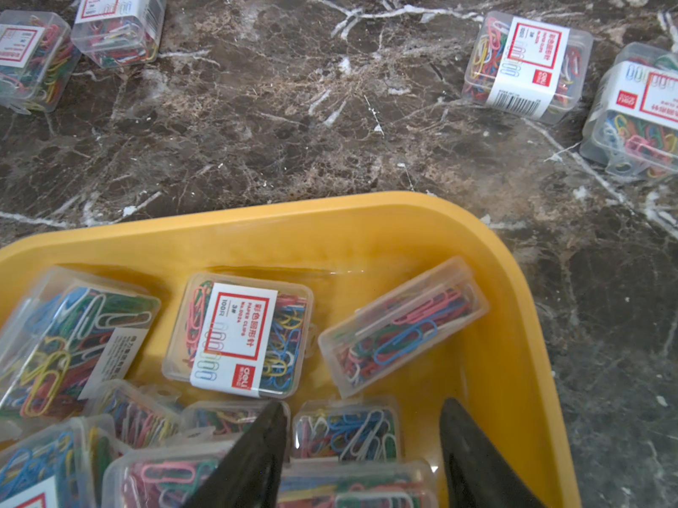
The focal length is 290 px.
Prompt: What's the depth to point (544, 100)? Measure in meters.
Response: Estimated at 0.163 m.

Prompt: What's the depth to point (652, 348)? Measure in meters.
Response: Estimated at 0.139 m.

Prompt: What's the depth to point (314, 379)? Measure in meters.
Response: Estimated at 0.162 m.

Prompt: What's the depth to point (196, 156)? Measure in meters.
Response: Estimated at 0.215 m.

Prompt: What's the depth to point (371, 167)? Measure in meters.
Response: Estimated at 0.192 m.

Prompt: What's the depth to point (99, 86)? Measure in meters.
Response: Estimated at 0.247 m.

